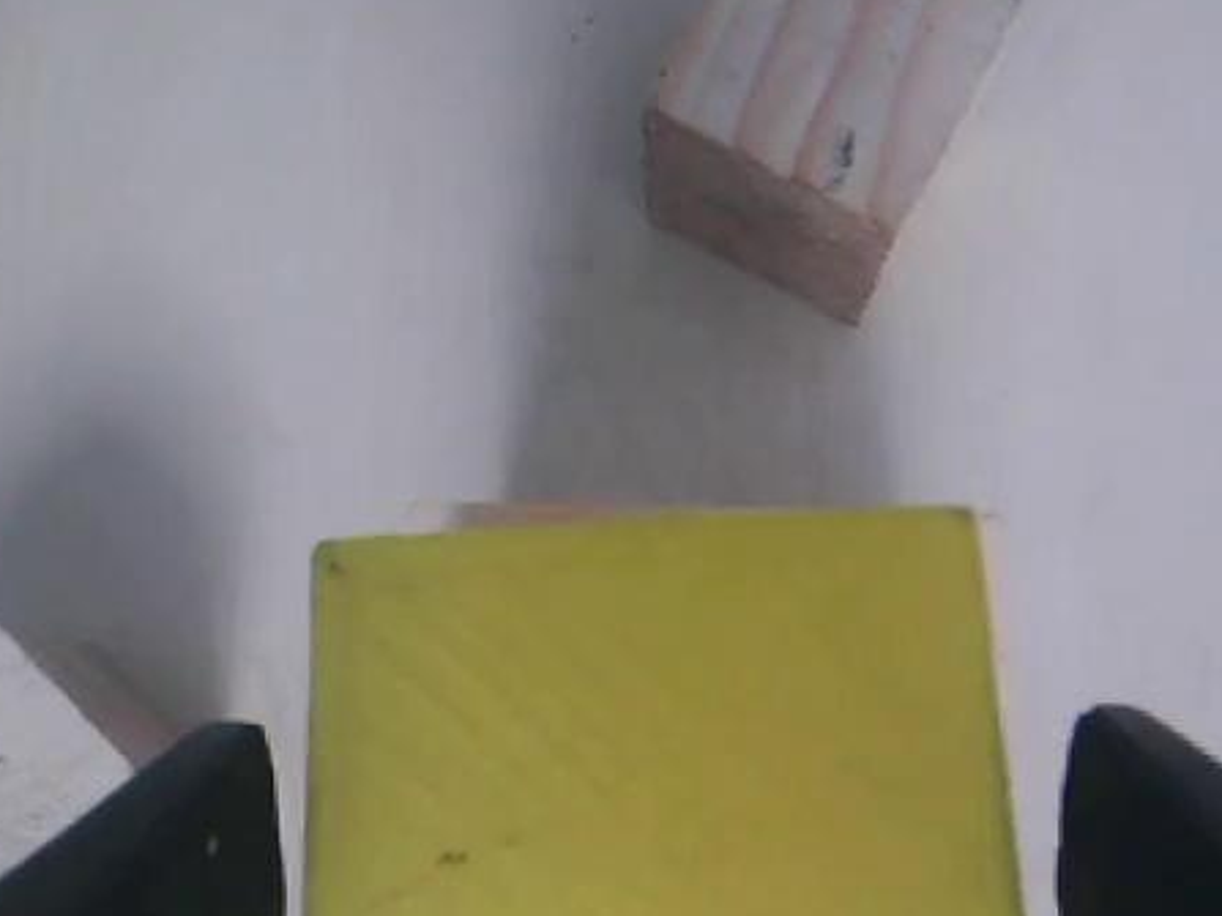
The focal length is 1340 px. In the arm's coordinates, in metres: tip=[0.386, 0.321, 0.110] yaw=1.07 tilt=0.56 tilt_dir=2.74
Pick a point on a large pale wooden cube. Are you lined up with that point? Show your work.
Large pale wooden cube: at (813, 97)
Where the gripper would land: (673, 815)
Offset right in the image: about 0.019 m
Offset up in the image: about 0.114 m
Image right, in the arm's axes = (cos(yaw), sin(yaw)) = (cos(1.07), sin(1.07)) = (0.480, 0.877)
Image up, in the arm's axes = (-sin(yaw), cos(yaw)) = (-0.877, 0.480)
Move = offset right * image right + offset up * image up = 0.019 * (0.480, 0.877) + 0.114 * (-0.877, 0.480) = (-0.091, 0.071) m
Goal = tip + move = (0.386, 0.321) + (-0.091, 0.071) = (0.295, 0.392) m
Length of the move = sqrt((-0.091)^2 + 0.071^2) = 0.115 m
Lined up (within 0.02 m)? 0.115 >= 0.02, so no
